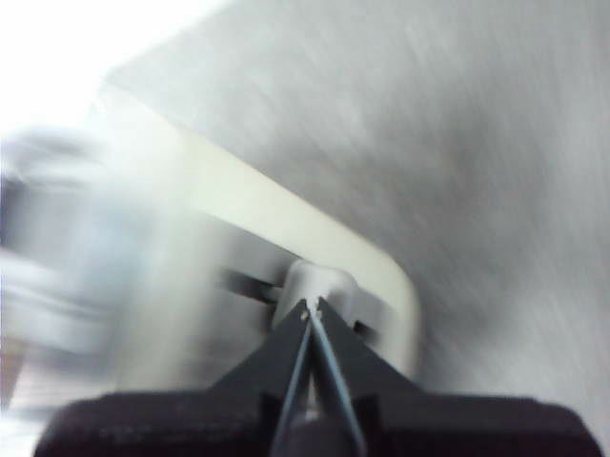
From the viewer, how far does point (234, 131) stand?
1.553ft

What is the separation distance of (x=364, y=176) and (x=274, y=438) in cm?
26.5

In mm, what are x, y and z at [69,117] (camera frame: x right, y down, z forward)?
(-81, -37, 144)

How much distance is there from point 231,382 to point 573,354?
7.01 inches

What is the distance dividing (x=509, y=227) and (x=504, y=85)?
0.095 meters

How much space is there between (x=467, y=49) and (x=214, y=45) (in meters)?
0.407

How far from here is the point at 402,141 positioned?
308mm

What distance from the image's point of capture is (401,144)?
30.7cm

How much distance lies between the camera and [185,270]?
0.439 ft

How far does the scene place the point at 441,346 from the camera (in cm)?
23.8

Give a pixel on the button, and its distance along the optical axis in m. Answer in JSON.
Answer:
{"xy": [319, 284], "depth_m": 0.157}

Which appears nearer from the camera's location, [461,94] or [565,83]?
[565,83]

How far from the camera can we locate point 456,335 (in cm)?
23.4

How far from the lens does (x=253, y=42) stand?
20.43 inches

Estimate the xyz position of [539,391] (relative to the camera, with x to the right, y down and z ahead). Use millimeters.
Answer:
(105, 77, 200)

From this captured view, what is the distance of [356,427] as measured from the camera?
72 mm

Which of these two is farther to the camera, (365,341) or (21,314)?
(365,341)

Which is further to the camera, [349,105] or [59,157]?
[349,105]
